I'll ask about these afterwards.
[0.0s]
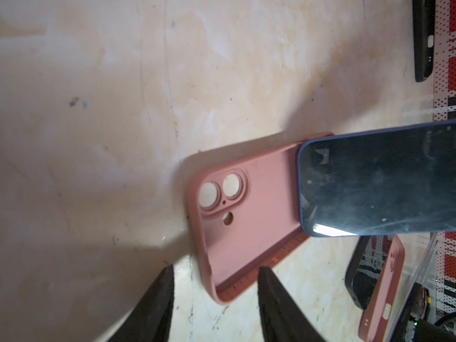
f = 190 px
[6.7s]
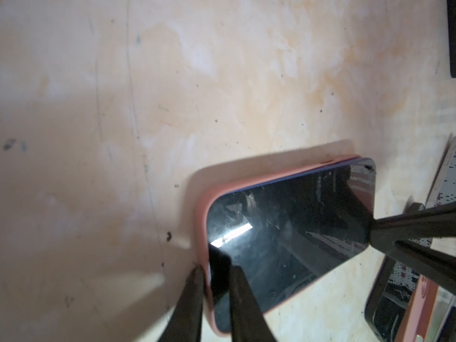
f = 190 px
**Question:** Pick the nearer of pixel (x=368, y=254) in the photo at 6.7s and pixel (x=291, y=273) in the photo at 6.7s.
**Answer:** That would be pixel (x=291, y=273) in the photo at 6.7s.

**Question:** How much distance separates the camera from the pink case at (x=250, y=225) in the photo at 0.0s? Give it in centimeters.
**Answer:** It's 13.3 cm away.

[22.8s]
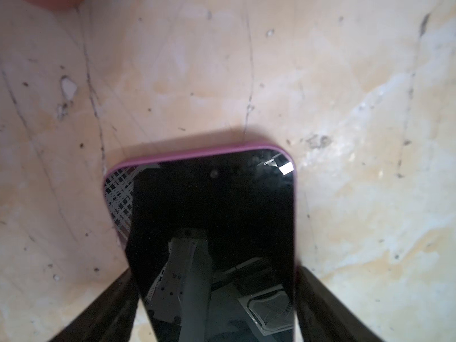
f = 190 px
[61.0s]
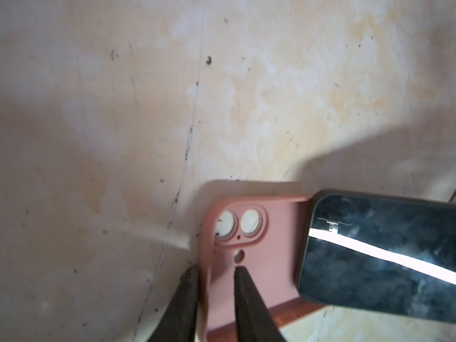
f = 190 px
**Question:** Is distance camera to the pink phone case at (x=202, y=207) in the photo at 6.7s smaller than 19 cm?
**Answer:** Yes.

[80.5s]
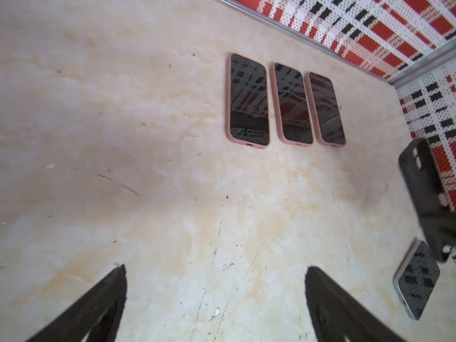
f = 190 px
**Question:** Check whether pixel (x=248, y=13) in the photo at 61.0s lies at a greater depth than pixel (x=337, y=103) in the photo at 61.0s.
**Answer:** No.

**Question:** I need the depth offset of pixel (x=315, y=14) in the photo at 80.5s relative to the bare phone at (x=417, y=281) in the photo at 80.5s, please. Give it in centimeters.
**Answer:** Just about 8.4 cm.

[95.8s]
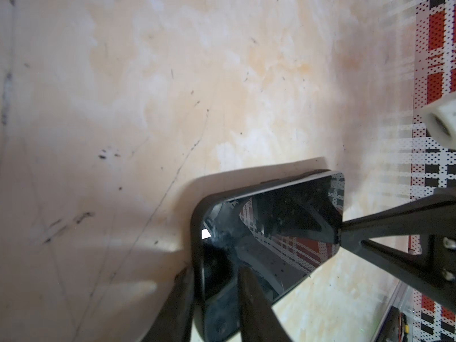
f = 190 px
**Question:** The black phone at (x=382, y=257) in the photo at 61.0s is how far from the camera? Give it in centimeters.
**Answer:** I'd say 12.1 cm.

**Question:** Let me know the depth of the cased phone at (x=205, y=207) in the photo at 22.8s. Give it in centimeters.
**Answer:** Estimated at 7.4 cm.

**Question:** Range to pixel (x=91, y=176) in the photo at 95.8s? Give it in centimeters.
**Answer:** About 6.8 cm from the camera.

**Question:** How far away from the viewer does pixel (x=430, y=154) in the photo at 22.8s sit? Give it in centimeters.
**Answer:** 8.0 cm from the camera.

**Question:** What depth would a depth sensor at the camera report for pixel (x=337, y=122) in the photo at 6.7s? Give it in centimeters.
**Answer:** I'd say 15.6 cm.

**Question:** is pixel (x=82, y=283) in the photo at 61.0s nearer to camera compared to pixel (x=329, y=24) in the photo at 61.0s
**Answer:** Yes.

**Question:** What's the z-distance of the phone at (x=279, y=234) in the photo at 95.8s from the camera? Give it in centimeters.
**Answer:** Roughly 12.0 cm.

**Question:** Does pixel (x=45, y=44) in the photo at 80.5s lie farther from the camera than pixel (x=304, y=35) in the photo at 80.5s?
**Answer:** No.

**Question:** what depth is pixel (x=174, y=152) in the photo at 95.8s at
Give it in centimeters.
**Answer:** 8.9 cm.

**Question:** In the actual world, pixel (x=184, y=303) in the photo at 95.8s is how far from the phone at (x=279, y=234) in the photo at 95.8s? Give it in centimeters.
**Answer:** About 6.9 cm apart.

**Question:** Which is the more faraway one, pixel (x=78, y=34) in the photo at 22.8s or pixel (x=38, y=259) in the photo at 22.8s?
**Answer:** I'd go with pixel (x=38, y=259) in the photo at 22.8s.

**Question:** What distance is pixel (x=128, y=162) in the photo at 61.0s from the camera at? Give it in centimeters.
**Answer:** Depth: 7.9 cm.

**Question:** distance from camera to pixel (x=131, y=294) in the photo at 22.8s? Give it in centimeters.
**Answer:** Looks like 8.4 cm.

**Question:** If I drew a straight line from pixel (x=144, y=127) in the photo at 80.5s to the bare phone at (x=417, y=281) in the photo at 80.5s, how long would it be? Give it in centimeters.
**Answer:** About 54.0 cm apart.

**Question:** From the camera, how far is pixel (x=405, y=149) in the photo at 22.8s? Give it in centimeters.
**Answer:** The depth is 7.9 cm.

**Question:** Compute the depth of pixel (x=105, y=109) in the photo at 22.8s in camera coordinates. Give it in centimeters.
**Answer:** That's 6.8 cm.

